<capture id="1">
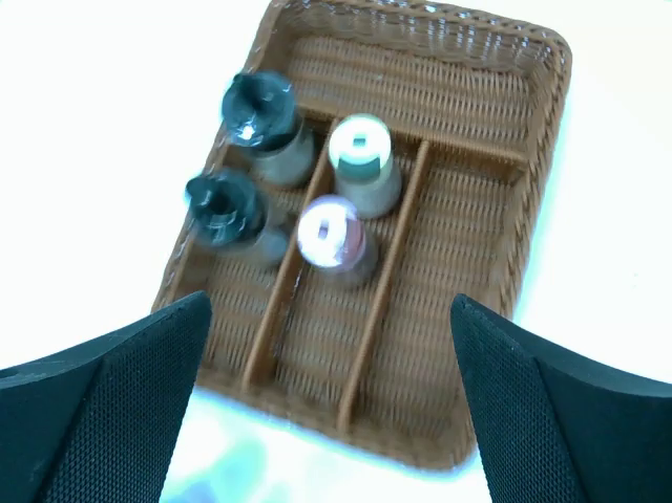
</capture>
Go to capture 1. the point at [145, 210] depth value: 44.7cm
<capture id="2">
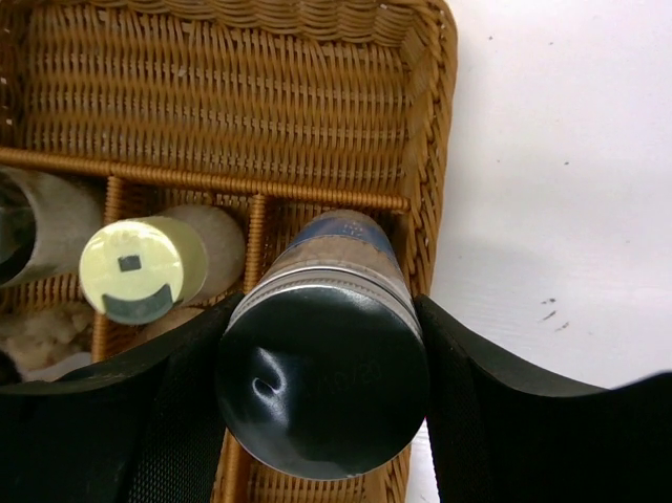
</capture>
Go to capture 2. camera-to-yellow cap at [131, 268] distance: 18.2cm
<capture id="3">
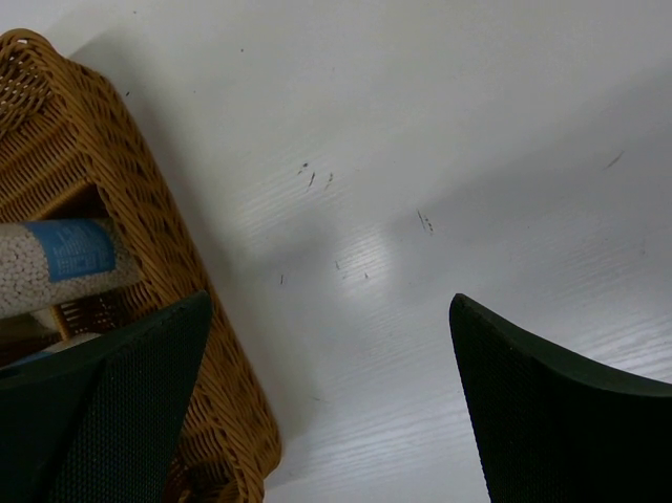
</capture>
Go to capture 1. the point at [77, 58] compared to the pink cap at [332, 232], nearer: the pink cap at [332, 232]
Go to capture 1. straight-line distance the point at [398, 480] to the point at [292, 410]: 12.4cm
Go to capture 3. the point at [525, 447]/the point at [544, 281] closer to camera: the point at [525, 447]
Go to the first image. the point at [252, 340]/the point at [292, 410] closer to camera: the point at [292, 410]
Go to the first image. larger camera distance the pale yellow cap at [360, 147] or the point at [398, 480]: the point at [398, 480]
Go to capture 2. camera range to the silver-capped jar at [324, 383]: 10.3cm
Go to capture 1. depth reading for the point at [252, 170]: 43.0cm
